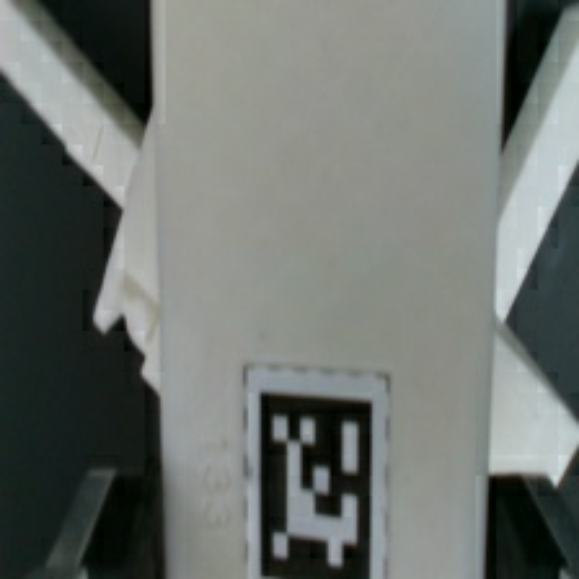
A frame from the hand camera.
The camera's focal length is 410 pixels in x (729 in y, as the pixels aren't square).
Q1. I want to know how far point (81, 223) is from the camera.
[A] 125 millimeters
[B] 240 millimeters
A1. B

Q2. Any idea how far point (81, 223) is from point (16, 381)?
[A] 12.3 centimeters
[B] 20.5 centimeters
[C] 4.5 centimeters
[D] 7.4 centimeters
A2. D

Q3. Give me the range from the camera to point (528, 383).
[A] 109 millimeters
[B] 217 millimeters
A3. A

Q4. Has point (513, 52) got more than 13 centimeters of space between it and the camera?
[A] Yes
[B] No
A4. A

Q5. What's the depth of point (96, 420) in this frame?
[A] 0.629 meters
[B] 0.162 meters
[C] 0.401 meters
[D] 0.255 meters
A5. D

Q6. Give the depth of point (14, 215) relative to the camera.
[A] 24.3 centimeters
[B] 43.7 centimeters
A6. A

